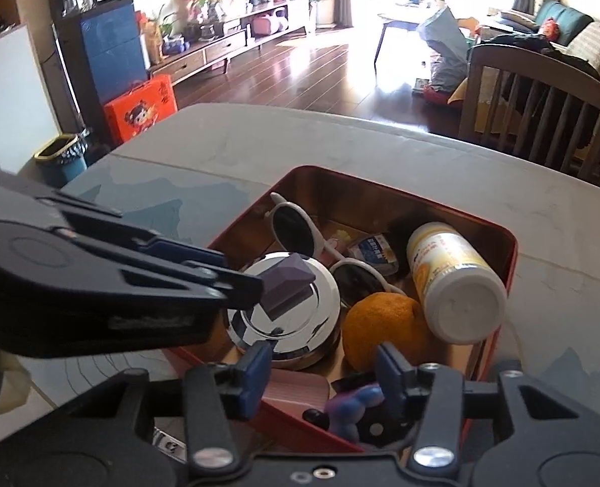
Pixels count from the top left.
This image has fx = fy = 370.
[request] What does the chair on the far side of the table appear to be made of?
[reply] Wood
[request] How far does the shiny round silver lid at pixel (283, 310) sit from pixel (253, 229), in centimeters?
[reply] Somewhere around 7.2 cm.
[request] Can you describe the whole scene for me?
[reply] A red-rimmed box full of assorted items, including sunglasses, a round shiny silver object, an orange and a white bottle, sits on a pale table with black gripper parts in the foreground. Behind the table is a bright living room with a dark wooden floor, a low cabinet with plants on it, and a sofa.
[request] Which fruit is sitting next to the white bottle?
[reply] An orange
